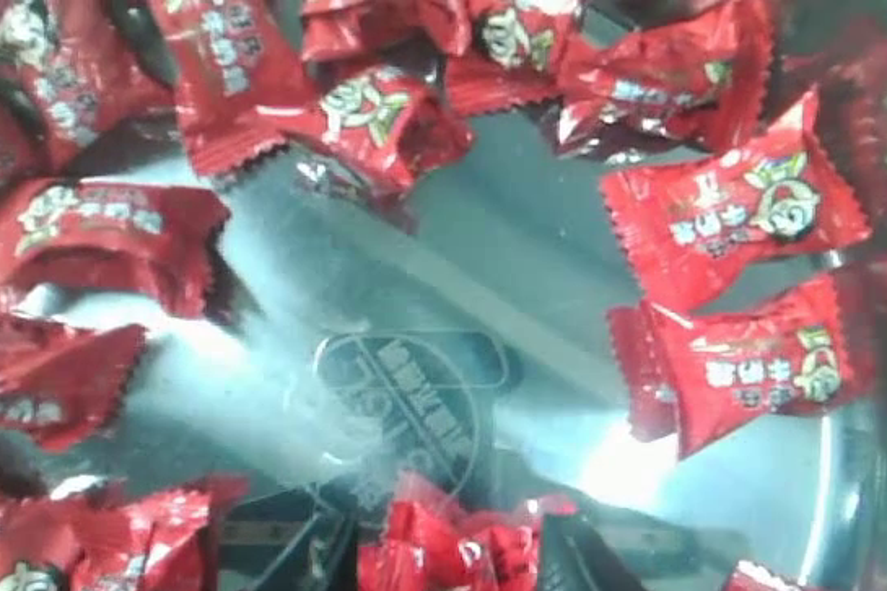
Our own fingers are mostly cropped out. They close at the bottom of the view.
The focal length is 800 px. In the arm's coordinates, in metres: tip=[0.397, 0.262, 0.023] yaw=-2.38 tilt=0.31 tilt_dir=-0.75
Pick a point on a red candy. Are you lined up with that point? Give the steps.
Red candy: pixel (699, 220)
Going straight down, the gripper lands at: (453, 536)
Error right in the image ≈ 0.043 m
Error up in the image ≈ 0.055 m
Image right, in the arm's axes = (cos(yaw), sin(yaw)) = (cos(-2.38), sin(-2.38)) = (-0.724, -0.690)
Image up, in the arm's axes = (-sin(yaw), cos(yaw)) = (0.690, -0.724)
Move = error right × image right + error up × image up = 0.043 × (-0.724, -0.690) + 0.055 × (0.690, -0.724) = (0.007, -0.069) m
Goal = tip + move = (0.397, 0.262) + (0.007, -0.069) = (0.404, 0.193) m
Distance to move = √(0.007² + (-0.069)²) = 0.069 m
Lined up (within 0.02 m)? 0.069 ≥ 0.02, so no
